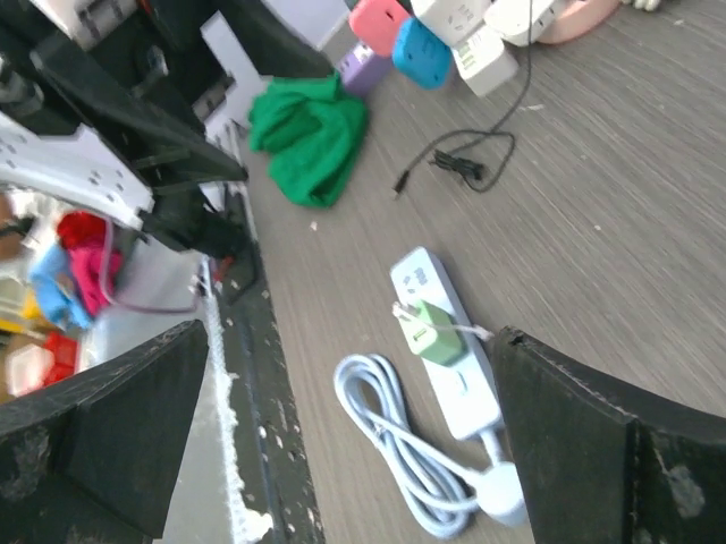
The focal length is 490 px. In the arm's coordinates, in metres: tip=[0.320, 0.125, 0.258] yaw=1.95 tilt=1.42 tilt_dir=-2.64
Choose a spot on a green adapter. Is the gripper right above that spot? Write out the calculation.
Green adapter: at (435, 340)
Going straight down, the gripper lands at: (594, 447)
Error right in the image ~ -0.075 m
Error up in the image ~ 0.074 m
Image right, in the arm's axes = (cos(yaw), sin(yaw)) = (cos(1.95), sin(1.95)) = (-0.370, 0.929)
Image up, in the arm's axes = (-sin(yaw), cos(yaw)) = (-0.929, -0.370)
Move = error right * image right + error up * image up = -0.075 * (-0.370, 0.929) + 0.074 * (-0.929, -0.370) = (-0.041, -0.097) m
Goal = tip + move = (0.320, 0.125) + (-0.041, -0.097) = (0.279, 0.028) m
Distance to move = sqrt((-0.041)**2 + (-0.097)**2) = 0.105 m
Lined up (within 0.02 m)? 0.105 >= 0.02, so no
